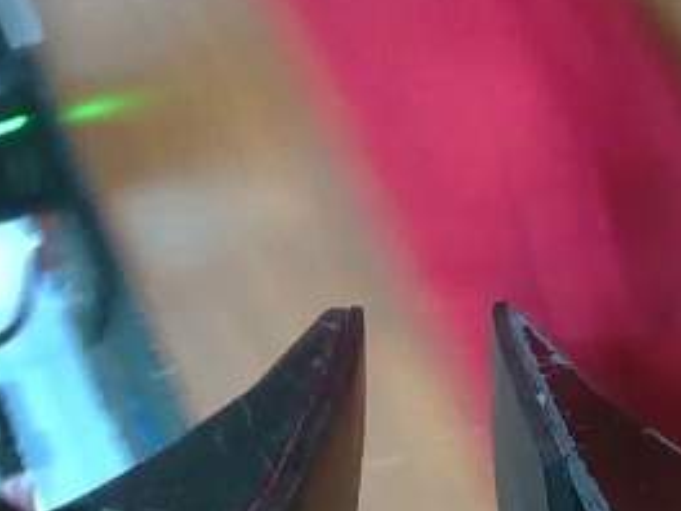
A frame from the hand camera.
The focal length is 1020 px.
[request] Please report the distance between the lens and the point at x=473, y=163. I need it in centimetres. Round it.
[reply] 18 cm
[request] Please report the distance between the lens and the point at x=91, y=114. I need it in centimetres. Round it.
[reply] 40 cm
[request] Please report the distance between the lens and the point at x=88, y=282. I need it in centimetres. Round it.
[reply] 47 cm
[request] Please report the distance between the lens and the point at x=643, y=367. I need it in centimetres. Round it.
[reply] 15 cm
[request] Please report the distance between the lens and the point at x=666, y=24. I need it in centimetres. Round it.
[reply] 13 cm
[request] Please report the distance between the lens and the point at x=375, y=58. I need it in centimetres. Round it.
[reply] 19 cm
